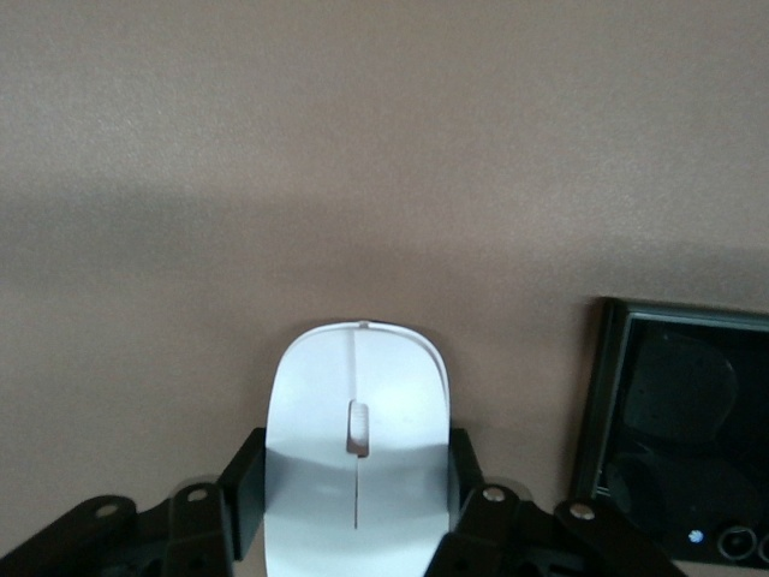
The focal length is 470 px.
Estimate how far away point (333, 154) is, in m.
0.144
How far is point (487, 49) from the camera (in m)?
0.139
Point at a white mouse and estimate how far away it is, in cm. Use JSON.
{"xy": [356, 468], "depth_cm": 13.8}
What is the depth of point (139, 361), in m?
0.155
